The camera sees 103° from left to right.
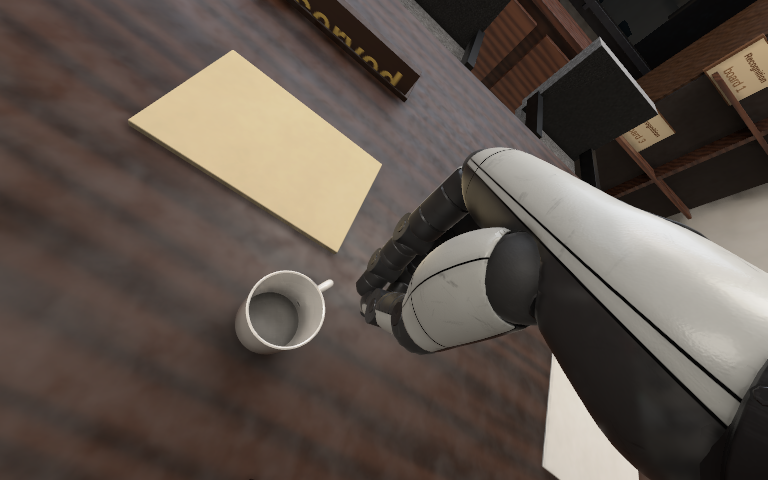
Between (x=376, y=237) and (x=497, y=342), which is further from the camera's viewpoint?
(x=497, y=342)

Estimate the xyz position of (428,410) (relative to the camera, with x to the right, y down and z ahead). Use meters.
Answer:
(0.073, 0.281, 0.503)

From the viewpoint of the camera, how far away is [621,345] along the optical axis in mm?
67

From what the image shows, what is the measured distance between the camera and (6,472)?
26.6 centimetres

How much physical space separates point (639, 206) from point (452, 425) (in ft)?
11.362

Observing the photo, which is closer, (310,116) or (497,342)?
(310,116)

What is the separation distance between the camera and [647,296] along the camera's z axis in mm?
66

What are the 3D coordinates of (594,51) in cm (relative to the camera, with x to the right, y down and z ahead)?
(111.5, -99.8, 161.9)

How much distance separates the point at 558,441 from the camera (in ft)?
2.067

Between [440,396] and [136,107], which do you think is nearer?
[136,107]

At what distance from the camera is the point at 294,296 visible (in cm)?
42.8

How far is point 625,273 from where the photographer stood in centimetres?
7.1

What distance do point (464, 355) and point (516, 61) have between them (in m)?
2.493

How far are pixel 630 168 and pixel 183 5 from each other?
3353 millimetres

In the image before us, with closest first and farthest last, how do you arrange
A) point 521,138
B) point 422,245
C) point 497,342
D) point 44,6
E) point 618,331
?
point 618,331 < point 422,245 < point 44,6 < point 497,342 < point 521,138

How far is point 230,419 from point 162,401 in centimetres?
7.5

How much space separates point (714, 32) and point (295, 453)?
3.538 metres

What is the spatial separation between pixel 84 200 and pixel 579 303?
0.502 meters

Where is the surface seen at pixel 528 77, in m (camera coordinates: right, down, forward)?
(1.102, -1.240, 2.332)

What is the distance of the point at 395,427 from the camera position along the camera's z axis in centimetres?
46.3

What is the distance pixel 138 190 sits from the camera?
1.308 feet

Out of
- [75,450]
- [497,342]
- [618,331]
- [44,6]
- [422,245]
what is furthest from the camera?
[497,342]

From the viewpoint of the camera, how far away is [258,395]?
0.385 m
